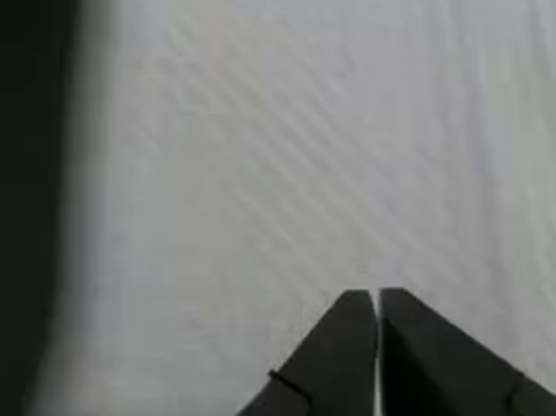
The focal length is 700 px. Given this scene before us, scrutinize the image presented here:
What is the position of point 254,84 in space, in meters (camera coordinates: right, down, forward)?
(-0.005, -0.029, 0.162)

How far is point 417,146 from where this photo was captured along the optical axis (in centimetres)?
15.8

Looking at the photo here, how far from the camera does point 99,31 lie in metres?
0.166

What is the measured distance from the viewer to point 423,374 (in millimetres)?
76

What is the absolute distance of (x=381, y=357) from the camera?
0.292ft

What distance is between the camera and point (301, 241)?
14.9cm

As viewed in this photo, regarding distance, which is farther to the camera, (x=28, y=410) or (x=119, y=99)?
(x=119, y=99)

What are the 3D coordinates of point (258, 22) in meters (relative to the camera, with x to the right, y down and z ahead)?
(-0.005, -0.045, 0.169)

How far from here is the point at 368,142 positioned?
158mm

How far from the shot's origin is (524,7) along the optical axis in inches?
6.82

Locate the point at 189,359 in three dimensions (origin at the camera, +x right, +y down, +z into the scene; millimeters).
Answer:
(-17, 30, 139)

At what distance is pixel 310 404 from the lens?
0.068m

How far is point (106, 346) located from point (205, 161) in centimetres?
4.4

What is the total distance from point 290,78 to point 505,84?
5.1 cm

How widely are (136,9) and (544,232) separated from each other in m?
0.108

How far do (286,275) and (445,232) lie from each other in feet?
0.118

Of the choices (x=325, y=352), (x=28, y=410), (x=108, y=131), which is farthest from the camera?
(x=108, y=131)

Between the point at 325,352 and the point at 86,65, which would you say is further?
the point at 86,65

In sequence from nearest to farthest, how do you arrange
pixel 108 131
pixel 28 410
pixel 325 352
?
pixel 325 352 → pixel 28 410 → pixel 108 131

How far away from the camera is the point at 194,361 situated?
0.139 metres

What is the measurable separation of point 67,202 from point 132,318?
29mm

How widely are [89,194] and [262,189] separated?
3.7cm
